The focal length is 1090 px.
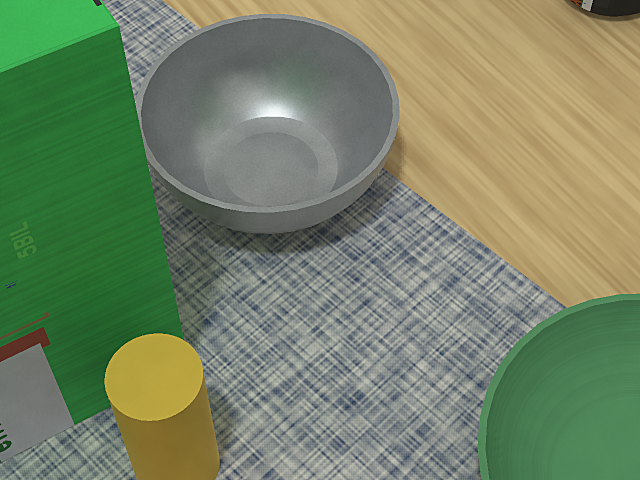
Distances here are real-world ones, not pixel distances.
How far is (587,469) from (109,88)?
0.814ft

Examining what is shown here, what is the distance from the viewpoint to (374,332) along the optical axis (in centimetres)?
48.2

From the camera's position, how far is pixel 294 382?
1.537 ft

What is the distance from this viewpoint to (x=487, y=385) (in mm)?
467

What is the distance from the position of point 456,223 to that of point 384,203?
3.6 centimetres

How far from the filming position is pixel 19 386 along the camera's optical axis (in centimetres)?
41.4

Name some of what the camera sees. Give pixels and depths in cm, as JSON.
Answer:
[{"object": "bowl", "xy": [267, 121], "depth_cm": 54.7}]

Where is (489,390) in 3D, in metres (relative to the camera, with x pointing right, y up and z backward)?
(0.067, -0.059, -0.429)

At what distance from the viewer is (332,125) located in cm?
53.9

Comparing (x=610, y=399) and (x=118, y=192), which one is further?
(x=610, y=399)

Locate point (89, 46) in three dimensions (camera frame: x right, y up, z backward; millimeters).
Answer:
(-65, 54, -308)

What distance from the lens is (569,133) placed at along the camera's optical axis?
55.1 cm

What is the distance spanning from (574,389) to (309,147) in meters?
0.175

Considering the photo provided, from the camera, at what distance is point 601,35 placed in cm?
59.1

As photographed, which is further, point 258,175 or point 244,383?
point 258,175

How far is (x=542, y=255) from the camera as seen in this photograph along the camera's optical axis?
1.668ft

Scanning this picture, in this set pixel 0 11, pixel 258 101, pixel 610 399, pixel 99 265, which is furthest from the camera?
pixel 258 101

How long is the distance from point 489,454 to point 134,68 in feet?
0.930
